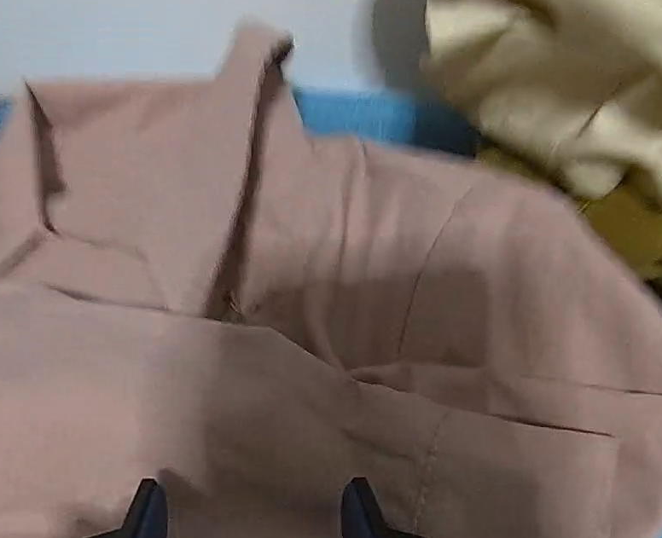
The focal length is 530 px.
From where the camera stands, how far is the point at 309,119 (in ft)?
0.866

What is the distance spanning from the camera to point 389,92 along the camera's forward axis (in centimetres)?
24.6

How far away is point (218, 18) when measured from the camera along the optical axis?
24.6cm

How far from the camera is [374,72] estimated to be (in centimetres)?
24.2

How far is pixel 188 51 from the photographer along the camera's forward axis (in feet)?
0.867

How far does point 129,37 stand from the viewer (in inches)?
10.51

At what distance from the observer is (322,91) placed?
0.258 meters
